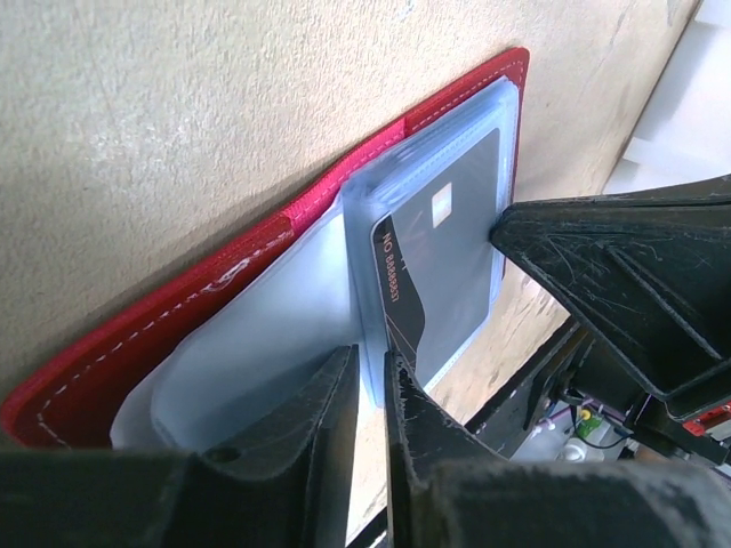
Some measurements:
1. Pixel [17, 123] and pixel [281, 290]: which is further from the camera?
Pixel [281, 290].
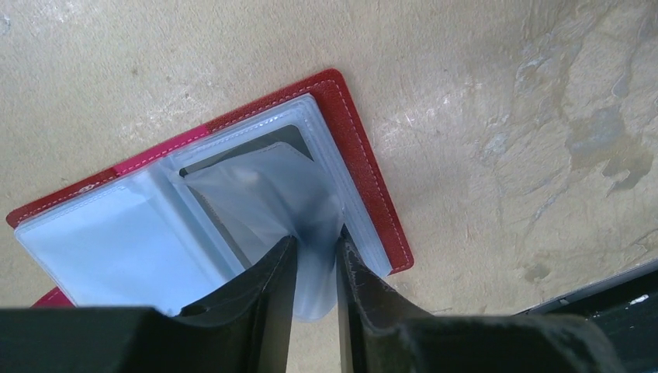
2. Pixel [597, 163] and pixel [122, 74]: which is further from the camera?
Pixel [597, 163].
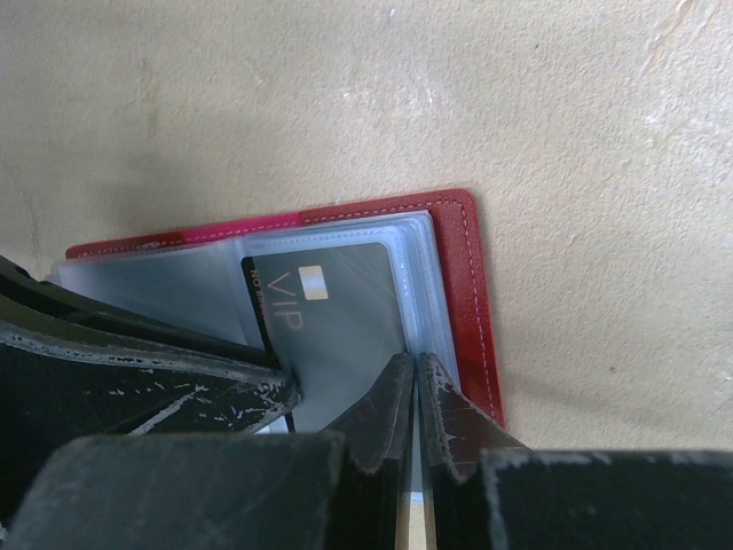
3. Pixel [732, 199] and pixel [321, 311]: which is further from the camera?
Pixel [321, 311].
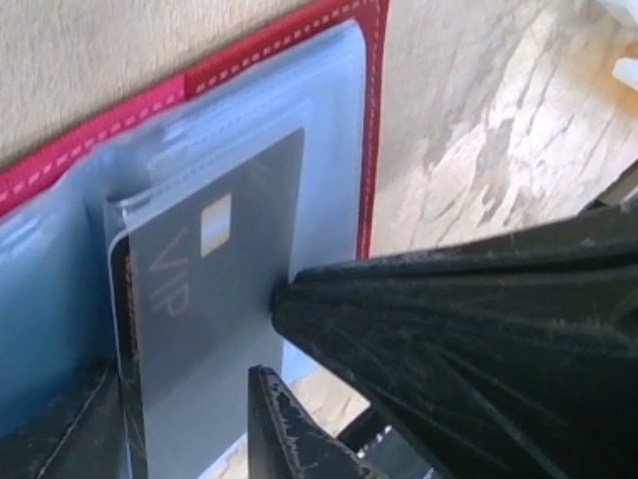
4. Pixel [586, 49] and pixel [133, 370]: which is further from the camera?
Pixel [586, 49].
